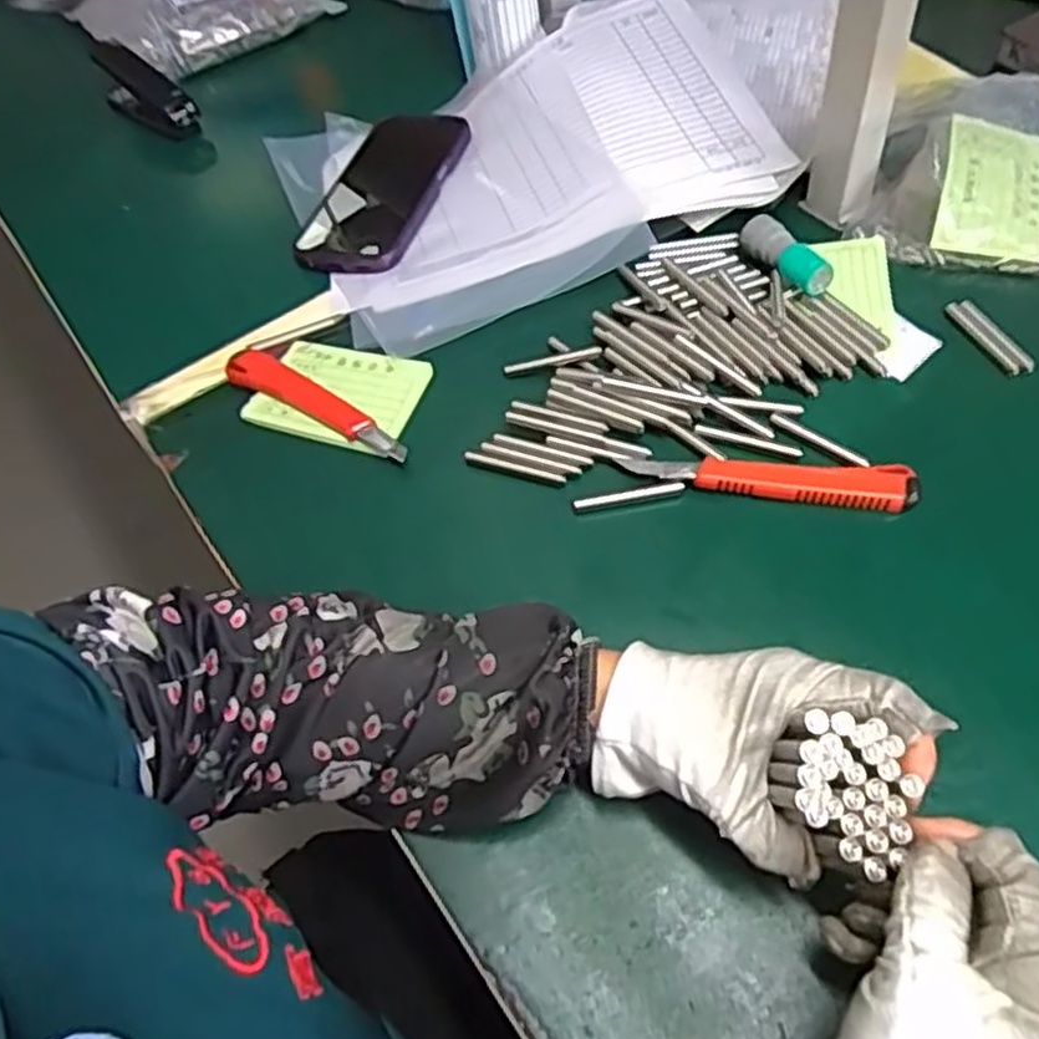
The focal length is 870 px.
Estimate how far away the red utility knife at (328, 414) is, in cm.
50.6
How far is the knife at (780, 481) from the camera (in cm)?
45.1
